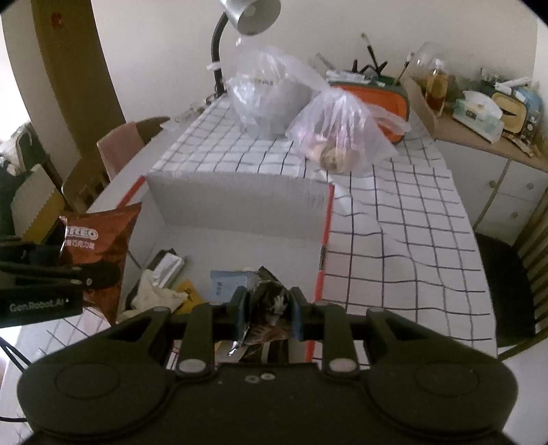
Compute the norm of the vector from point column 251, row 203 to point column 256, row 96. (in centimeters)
30.9

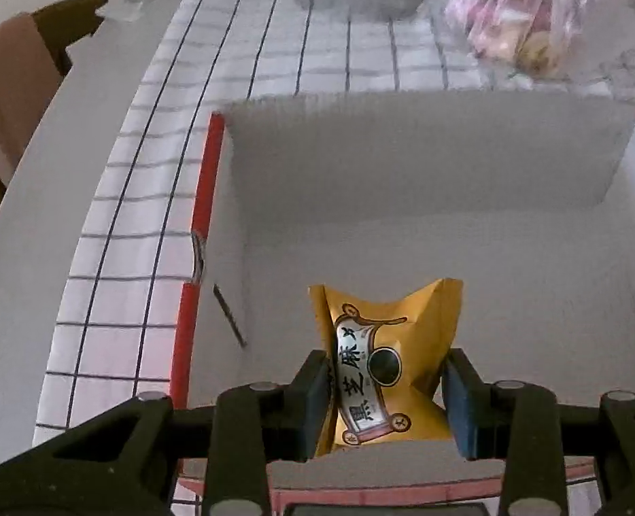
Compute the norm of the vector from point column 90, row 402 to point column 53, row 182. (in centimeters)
22.4

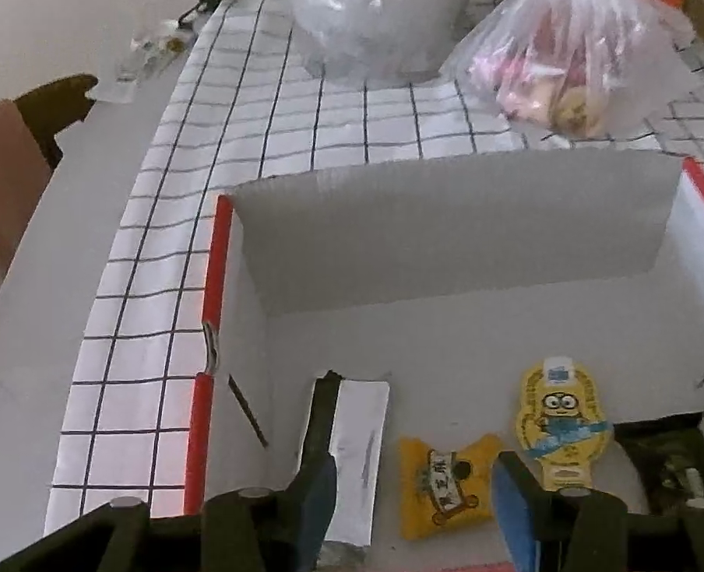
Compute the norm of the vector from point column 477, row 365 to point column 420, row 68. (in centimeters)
35.6

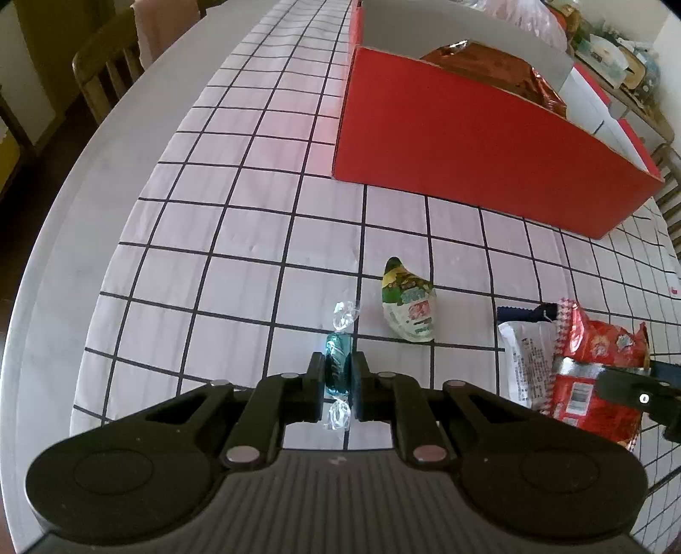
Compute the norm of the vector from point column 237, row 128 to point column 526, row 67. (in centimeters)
22.5

